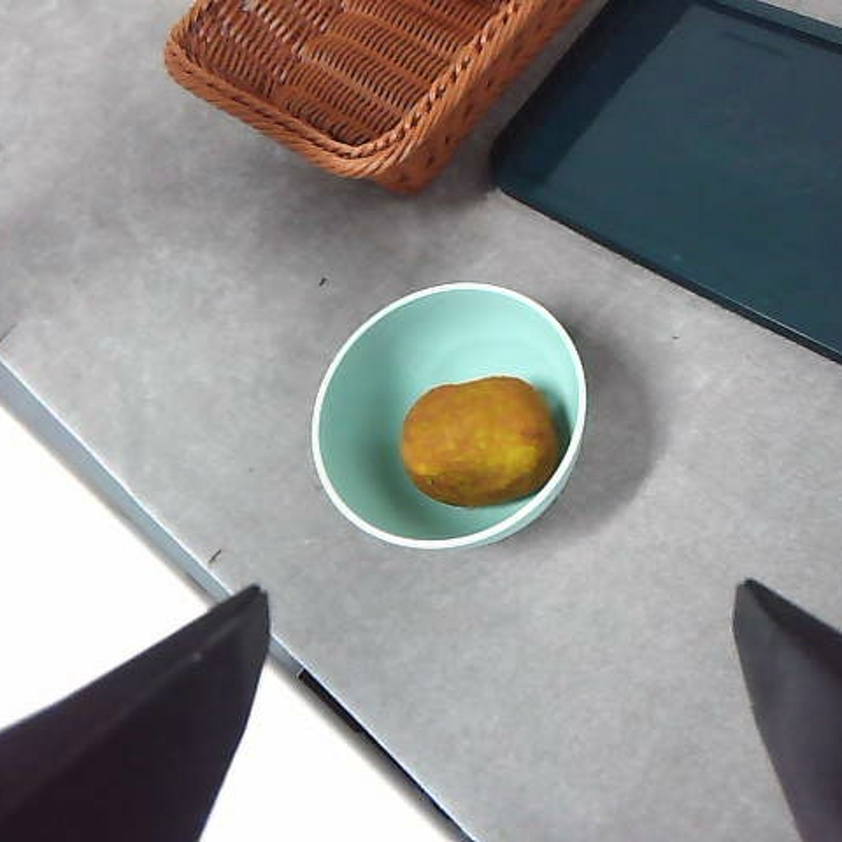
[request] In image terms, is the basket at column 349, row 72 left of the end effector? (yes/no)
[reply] Yes
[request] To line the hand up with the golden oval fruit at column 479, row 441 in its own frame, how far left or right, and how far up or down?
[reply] Left: 1.0 cm, down: 5.6 cm
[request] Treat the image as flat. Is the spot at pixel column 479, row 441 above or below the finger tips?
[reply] Above
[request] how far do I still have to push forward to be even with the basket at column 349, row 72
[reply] 42.1 cm
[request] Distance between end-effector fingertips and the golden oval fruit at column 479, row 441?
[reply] 20.8 cm
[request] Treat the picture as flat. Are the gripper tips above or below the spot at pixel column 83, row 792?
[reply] Above
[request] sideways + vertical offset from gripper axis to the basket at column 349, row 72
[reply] Left: 9.2 cm, up: 9.4 cm
